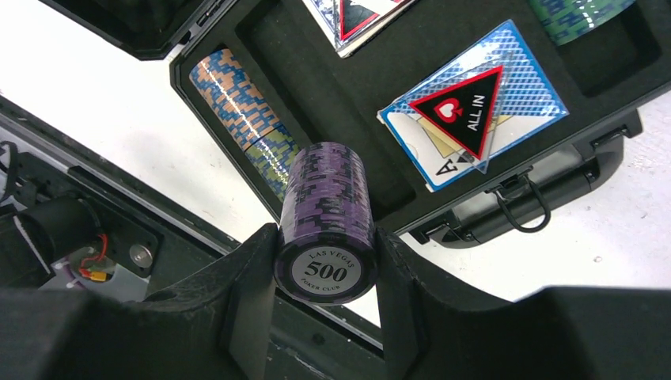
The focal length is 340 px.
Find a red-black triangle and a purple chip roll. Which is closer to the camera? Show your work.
Red-black triangle: at (457, 107), depth ≈ 20.5 cm
Purple chip roll: at (324, 259), depth ≈ 12.3 cm
Comparison: 12.3 < 20.5
Closer: purple chip roll
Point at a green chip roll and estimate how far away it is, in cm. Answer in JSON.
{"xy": [571, 17], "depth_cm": 17.8}
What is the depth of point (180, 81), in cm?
26.5
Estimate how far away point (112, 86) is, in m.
0.339
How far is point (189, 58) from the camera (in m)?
0.257
